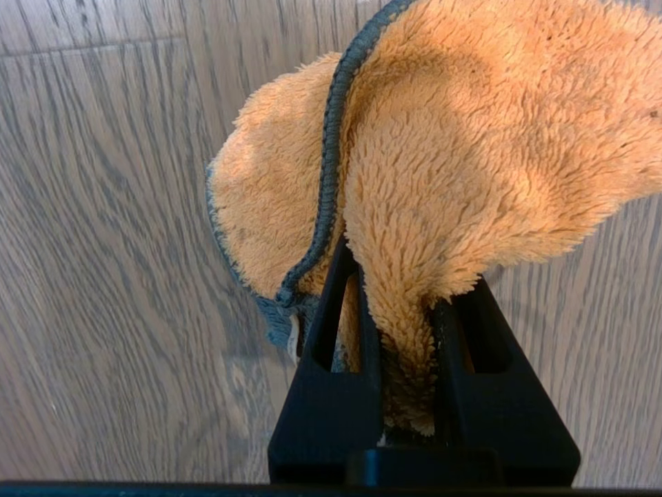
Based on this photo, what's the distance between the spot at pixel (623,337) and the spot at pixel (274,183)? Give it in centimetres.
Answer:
~22.0cm
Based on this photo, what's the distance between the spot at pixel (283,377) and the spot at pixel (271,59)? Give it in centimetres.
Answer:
~16.6cm
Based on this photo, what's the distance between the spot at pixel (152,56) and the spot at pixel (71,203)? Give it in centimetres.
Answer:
~8.0cm
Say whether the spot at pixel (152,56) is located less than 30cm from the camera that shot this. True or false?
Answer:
true
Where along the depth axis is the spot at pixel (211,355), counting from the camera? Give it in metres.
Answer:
~0.247m
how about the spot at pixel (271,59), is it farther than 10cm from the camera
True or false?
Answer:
true
